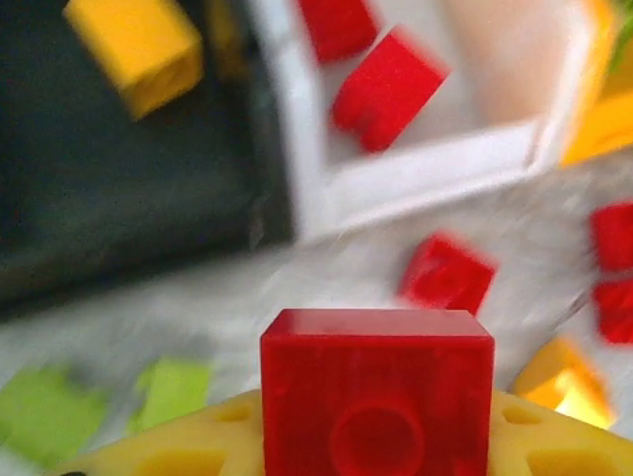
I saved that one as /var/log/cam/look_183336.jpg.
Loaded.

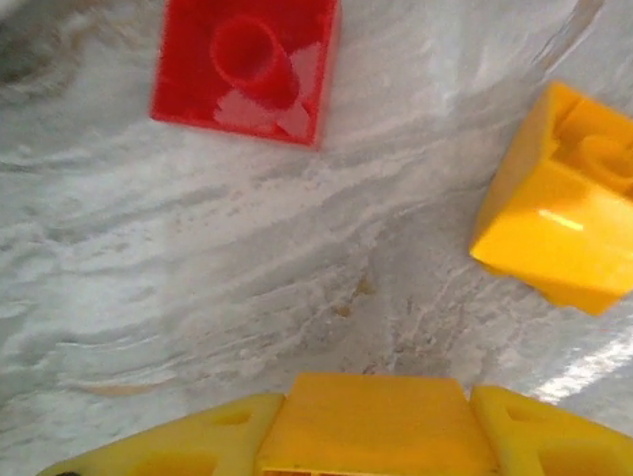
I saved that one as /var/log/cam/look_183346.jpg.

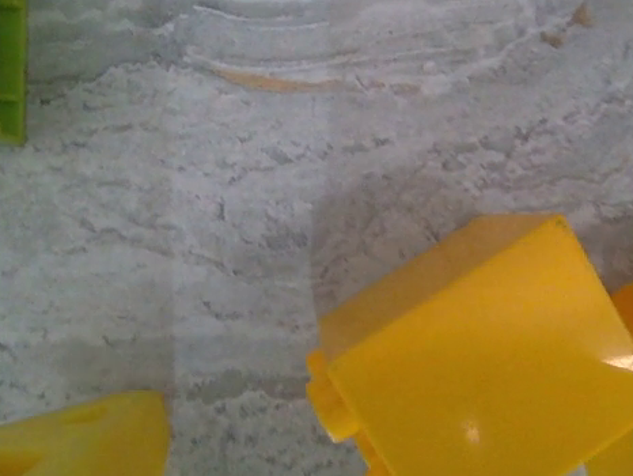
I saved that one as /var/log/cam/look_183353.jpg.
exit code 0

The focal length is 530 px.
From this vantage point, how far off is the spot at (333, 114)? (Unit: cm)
About 9.9 centimetres
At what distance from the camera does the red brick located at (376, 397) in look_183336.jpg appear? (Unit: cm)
About 6.3 centimetres
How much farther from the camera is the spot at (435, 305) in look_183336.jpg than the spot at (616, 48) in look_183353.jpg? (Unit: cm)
11.9 centimetres
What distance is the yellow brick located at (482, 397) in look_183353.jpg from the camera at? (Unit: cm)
About 6.9 centimetres
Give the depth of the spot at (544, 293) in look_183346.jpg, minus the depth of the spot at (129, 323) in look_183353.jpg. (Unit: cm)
2.0 centimetres
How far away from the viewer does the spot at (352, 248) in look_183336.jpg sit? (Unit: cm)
About 24.0 centimetres
